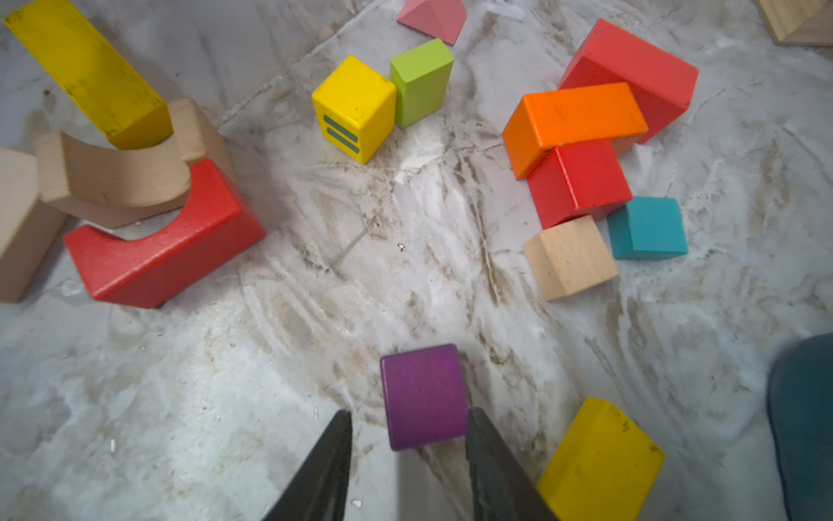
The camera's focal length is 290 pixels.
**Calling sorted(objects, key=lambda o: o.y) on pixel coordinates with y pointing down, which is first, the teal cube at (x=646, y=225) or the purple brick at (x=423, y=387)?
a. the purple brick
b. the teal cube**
b

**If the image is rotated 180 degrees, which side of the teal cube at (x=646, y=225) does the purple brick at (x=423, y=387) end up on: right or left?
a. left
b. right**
b

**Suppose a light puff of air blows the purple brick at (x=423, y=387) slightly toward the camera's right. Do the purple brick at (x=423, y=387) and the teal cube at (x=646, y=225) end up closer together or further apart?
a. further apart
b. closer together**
b

